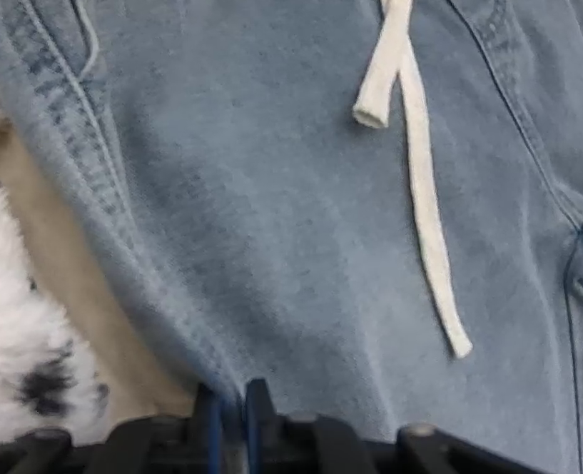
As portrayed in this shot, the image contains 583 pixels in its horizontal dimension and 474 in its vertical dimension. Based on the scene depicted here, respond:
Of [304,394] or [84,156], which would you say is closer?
[84,156]

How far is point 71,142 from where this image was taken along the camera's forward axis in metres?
0.128

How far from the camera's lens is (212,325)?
0.515 feet

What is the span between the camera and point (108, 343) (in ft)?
0.470

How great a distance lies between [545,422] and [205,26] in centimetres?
25.0

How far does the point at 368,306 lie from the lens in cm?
18.6

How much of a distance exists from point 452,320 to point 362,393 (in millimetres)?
60

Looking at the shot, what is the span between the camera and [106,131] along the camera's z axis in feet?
0.451

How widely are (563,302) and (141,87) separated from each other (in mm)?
241

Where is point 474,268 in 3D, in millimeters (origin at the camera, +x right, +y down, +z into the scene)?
(81, 13, 222)

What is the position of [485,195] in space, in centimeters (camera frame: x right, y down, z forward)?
(8.8, -1.9, 22.7)

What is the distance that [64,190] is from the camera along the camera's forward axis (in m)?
0.126

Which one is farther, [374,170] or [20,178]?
[374,170]

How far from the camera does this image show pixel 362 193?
195 mm

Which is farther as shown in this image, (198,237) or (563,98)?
(563,98)

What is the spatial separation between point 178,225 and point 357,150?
0.253 feet

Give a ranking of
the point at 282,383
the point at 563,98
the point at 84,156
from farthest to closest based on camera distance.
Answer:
the point at 563,98 → the point at 282,383 → the point at 84,156

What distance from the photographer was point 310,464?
94 millimetres

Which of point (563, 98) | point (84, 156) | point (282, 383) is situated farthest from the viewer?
point (563, 98)

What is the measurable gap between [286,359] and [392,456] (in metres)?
0.076

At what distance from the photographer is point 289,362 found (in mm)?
167

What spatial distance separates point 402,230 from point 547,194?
10.4cm

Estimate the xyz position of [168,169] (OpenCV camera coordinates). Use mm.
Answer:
(-36, -20, 154)
